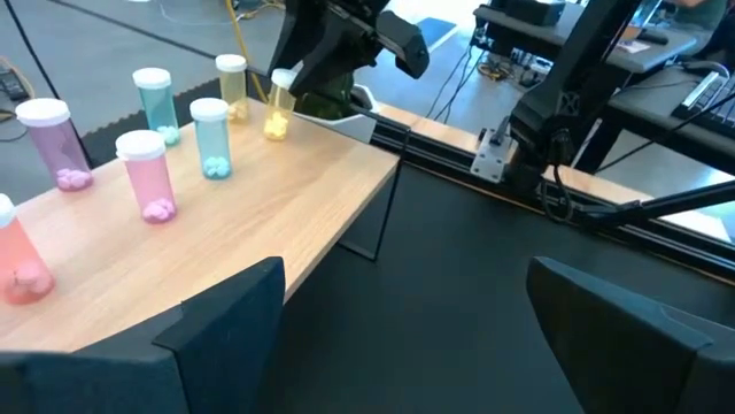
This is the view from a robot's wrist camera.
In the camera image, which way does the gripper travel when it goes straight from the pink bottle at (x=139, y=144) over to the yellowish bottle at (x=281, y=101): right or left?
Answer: right
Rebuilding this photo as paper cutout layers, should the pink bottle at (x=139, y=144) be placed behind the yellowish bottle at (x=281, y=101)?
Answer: no
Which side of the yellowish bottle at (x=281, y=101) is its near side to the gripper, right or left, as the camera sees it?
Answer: right
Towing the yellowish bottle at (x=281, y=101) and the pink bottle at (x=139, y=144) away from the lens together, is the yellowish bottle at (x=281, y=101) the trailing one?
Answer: no
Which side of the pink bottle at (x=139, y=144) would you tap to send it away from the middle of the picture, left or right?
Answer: right
